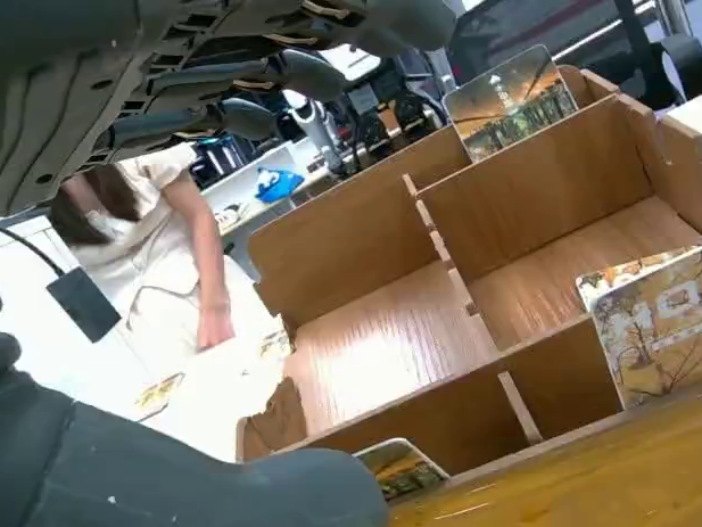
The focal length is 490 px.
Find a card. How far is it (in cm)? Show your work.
Position in the image: (515, 99)
Edges: (456, 130), (559, 76)
Apparent size = √((559 − 456)² + (130 − 76)²) = 116 px
True size ≈ 5.2 cm
Depth = focal length × true size / apparent size = 490 × 5.2 / 116 = 22.0 cm
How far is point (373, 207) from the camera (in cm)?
25.9
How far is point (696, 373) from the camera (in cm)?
12.0
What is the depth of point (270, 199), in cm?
254.2
